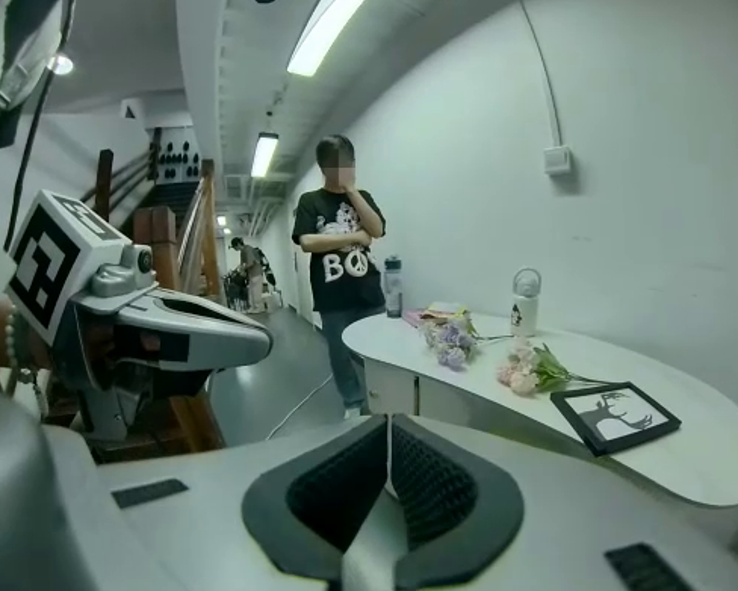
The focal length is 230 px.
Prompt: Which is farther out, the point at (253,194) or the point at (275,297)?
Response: the point at (275,297)

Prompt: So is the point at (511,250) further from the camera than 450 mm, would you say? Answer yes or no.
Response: yes

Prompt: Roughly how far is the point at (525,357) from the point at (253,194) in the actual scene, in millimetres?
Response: 4896 mm

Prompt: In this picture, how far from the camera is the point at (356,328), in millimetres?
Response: 831 mm

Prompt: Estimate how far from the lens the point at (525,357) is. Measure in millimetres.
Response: 370 mm

